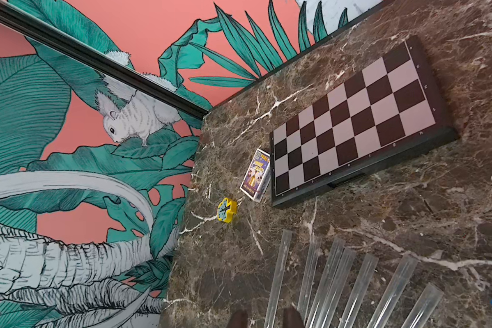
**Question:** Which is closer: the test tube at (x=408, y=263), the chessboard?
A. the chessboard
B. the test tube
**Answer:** B.

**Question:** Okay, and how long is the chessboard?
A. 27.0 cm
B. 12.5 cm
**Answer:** A.

